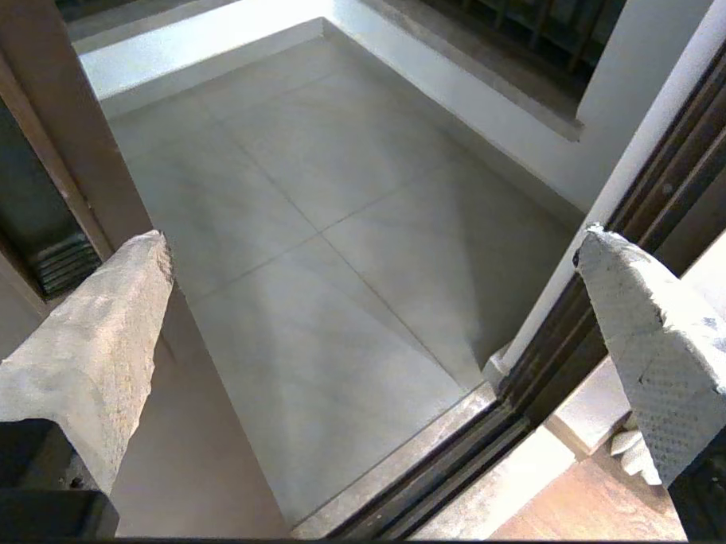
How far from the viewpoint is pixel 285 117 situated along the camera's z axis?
5.347 ft

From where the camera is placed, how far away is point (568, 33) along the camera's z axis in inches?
54.11

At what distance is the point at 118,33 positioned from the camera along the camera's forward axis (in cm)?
157.0

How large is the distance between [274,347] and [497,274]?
0.638 meters

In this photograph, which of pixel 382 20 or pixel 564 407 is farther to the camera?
pixel 382 20

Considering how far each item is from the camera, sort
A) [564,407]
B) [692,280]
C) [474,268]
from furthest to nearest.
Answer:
[474,268], [564,407], [692,280]

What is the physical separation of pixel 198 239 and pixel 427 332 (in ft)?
2.105

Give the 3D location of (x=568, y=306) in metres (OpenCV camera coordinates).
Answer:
(0.314, 0.053, 0.812)

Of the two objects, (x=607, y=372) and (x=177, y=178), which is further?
(x=177, y=178)

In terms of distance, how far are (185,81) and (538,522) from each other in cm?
165.6

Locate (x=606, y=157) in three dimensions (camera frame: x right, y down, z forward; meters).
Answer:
(0.605, -0.288, 1.323)

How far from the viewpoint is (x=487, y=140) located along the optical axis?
62.64 inches

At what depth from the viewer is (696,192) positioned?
576 millimetres

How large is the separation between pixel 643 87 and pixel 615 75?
67 millimetres

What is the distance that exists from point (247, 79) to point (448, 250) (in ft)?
2.936

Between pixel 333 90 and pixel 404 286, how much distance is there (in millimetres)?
760

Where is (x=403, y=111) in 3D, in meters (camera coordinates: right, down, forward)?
(0.127, -0.523, 1.691)

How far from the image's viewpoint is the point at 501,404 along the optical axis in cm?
123.1

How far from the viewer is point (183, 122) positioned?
5.173ft

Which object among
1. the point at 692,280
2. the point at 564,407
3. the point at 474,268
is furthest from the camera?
the point at 474,268

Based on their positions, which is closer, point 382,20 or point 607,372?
point 607,372

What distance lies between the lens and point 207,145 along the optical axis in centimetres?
153.2

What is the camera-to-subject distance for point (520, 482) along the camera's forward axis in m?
1.046
